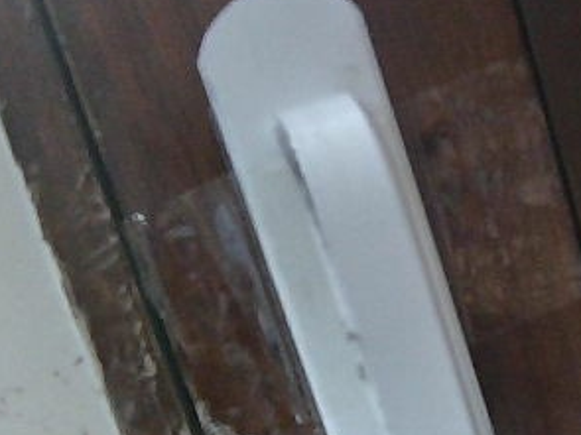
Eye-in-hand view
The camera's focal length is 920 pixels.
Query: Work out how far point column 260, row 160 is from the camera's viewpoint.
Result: about 6.3 in
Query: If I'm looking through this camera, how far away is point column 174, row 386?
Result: about 6.6 in
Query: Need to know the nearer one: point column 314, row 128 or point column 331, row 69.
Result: point column 314, row 128
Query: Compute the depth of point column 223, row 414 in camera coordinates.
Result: about 6.6 in
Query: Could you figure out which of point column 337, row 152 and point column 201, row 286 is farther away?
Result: point column 201, row 286
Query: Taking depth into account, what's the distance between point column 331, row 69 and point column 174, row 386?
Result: about 2.5 in
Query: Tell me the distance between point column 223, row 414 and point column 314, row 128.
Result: about 2.4 in
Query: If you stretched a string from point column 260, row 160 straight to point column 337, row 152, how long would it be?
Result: about 1.1 in
